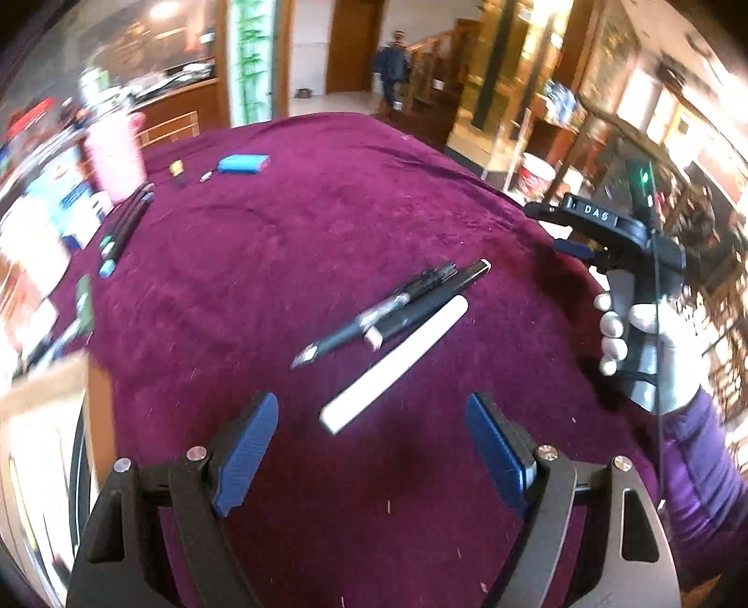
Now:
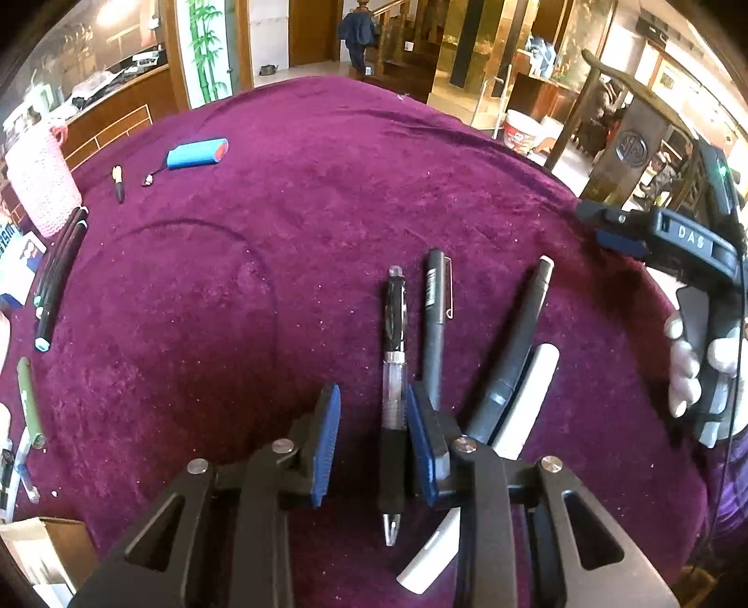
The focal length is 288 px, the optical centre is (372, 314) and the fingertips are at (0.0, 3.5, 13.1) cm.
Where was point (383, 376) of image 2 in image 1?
[346, 310]
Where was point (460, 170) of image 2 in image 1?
[433, 195]
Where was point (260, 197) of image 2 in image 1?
[289, 199]
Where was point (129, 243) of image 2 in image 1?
[190, 214]
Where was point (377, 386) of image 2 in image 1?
[343, 316]
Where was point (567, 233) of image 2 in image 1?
[515, 244]
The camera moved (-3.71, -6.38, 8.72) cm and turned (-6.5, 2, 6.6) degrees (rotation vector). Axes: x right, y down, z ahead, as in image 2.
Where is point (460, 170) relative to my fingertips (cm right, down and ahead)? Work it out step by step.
In image 1: (433, 195)
Lens distortion: too large to triangulate
Depth by eye ≈ 25.2 cm
Right of the camera ≈ 8.8 cm
Down from the camera ≈ -14.4 cm
From the fingertips = (right, down, depth) - fingertips = (8.8, -14.4, 25.2) - (0.0, 3.5, 13.1) = (8.8, -17.9, 12.1) cm
Between the fingers? no
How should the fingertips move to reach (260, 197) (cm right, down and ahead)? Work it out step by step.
In image 1: (289, 199)
Lens distortion: significant, but it mostly cancels in the depth
With the camera's turn undone = (289, 199) rotated by (6.5, -2, -6.6) degrees = (258, 169)
Parallax in y = 169 - 197 = -28 px
Pixels from centre = 169 - 314 = -145 px
Depth = (focal length * move down - pixels from centre * move ahead) / parallax = (288 * (-6.38) - (-145) * 8.72) / (-28) = (-1837.44 - (-1264.4)) / (-28) = -573.04 / (-28) = 20.5 cm
Right of the camera ≈ -8.9 cm
Down from the camera ≈ -9.4 cm
From the fingertips = (right, down, depth) - fingertips = (-8.9, -9.4, 20.5) - (0.0, 3.5, 13.1) = (-8.9, -12.9, 7.4) cm
Between the fingers? no
